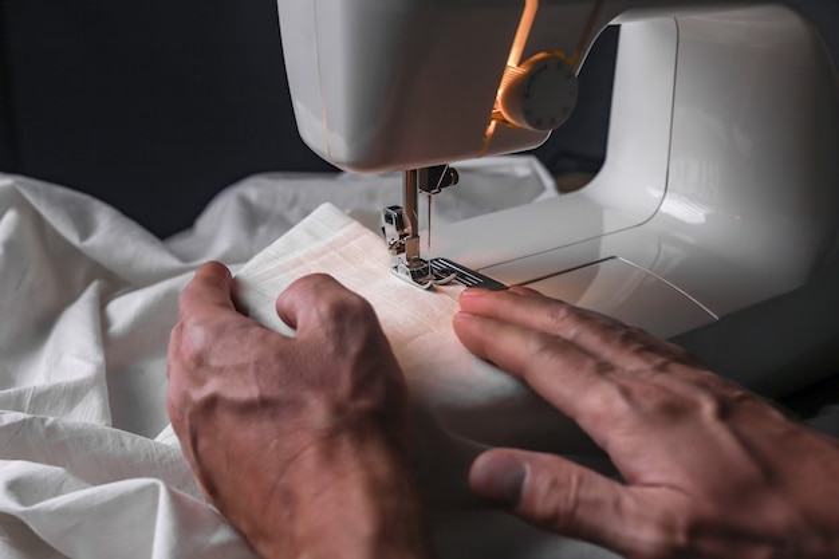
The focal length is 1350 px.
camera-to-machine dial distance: 56.2 cm
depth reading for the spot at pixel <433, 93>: 54.7 cm
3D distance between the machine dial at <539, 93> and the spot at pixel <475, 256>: 11.9 cm
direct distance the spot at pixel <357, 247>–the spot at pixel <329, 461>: 17.6 cm
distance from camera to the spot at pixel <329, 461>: 47.8 cm
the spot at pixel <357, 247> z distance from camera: 63.5 cm
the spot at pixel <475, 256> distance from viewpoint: 65.8 cm
